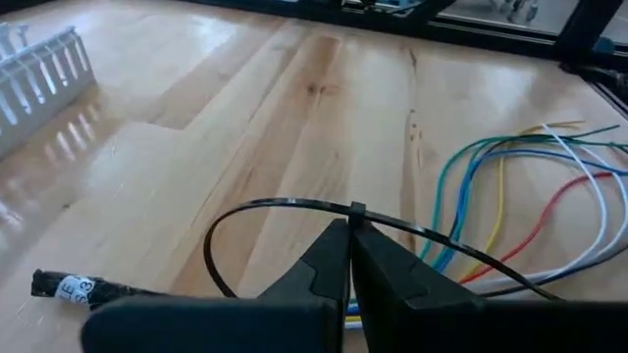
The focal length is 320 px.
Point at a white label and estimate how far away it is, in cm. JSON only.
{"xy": [75, 287], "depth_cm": 13.6}
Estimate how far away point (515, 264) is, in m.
0.18
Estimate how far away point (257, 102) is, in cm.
29.2
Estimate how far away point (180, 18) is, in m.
0.45
